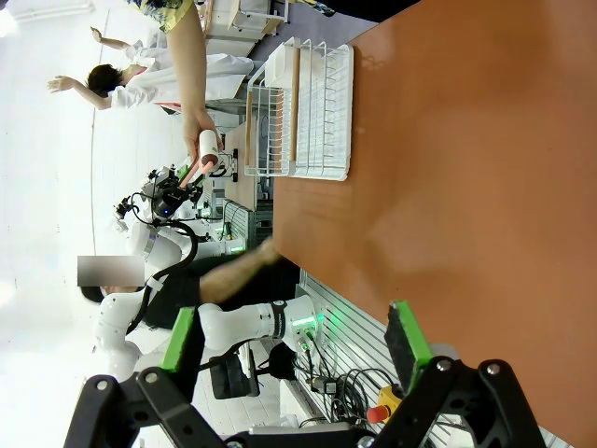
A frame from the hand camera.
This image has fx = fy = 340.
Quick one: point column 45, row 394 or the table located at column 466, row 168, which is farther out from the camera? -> point column 45, row 394
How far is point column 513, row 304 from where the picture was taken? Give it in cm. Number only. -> 36
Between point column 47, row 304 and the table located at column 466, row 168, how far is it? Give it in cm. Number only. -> 427
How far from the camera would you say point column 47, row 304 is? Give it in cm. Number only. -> 311
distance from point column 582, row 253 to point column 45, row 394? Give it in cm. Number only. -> 358
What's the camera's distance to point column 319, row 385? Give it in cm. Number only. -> 105
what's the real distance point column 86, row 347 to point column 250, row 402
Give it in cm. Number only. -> 203
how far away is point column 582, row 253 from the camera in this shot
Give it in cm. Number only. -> 27
